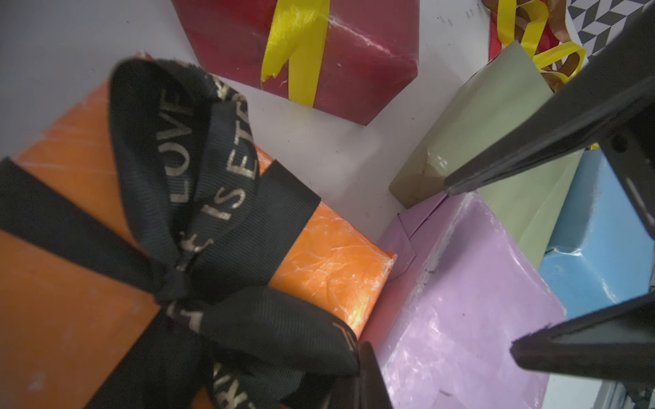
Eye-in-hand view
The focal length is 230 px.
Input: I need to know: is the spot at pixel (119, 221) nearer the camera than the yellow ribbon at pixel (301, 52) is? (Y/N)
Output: Y
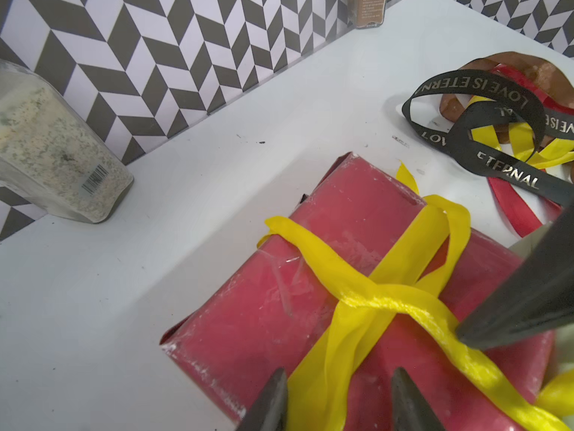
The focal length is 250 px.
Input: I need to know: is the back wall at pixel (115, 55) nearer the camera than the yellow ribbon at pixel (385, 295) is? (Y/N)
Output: N
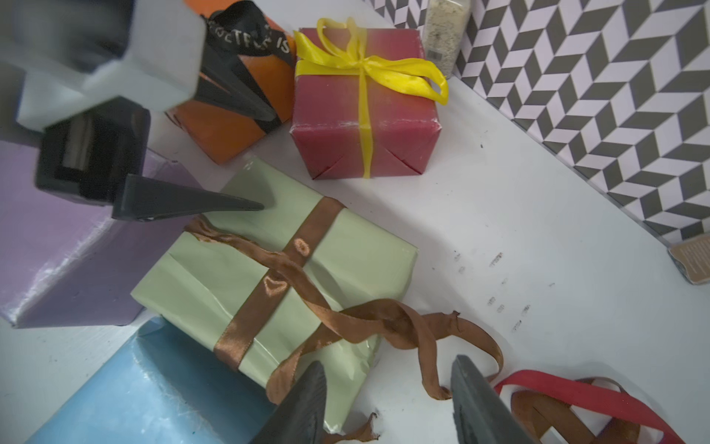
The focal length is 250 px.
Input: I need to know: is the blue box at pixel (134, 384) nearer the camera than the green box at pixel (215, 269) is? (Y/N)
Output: Y
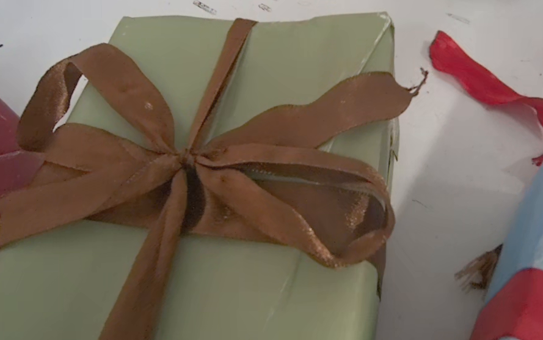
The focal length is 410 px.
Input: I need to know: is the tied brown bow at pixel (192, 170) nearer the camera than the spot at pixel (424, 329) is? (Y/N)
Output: Y
